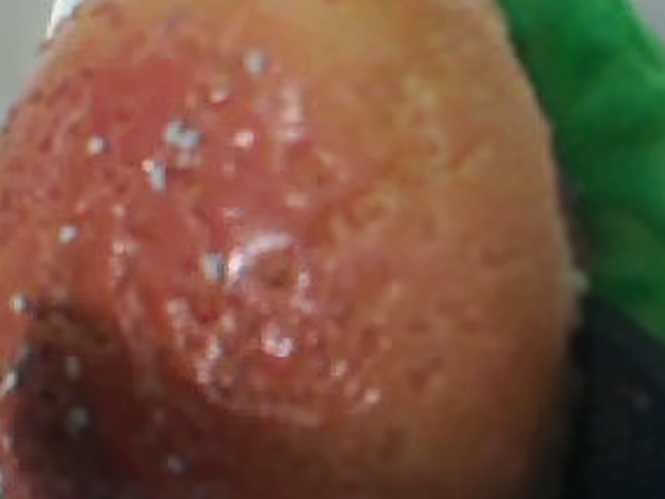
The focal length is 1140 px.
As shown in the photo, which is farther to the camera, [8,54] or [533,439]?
[8,54]

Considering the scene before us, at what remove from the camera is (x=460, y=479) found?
10.5cm

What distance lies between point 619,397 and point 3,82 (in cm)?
20.1

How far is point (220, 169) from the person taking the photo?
0.104 metres

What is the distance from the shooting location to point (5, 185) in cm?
12.0

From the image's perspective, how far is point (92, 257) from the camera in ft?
0.360

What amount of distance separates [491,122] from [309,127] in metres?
0.017

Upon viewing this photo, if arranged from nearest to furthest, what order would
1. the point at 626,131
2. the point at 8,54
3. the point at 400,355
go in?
the point at 400,355 → the point at 626,131 → the point at 8,54

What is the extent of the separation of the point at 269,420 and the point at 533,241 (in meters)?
0.029

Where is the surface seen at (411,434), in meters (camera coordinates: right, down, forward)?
(0.007, 0.016, 0.103)

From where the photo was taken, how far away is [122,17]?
113 millimetres

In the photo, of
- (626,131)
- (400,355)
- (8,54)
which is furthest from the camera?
(8,54)

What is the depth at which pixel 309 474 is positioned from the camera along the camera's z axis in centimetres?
10.4

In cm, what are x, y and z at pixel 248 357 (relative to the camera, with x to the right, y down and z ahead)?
(-0.8, 1.0, 10.3)

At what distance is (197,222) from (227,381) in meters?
0.015

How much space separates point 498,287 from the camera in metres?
0.103

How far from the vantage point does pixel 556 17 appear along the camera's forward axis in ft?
0.517

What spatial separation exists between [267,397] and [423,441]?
1.4 centimetres

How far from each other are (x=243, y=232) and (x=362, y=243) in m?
0.011

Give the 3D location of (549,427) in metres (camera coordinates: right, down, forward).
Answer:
(0.020, 0.016, 0.110)

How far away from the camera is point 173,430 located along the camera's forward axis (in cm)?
10.7

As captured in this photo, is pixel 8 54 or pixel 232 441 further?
pixel 8 54

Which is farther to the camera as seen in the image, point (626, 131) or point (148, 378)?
point (626, 131)
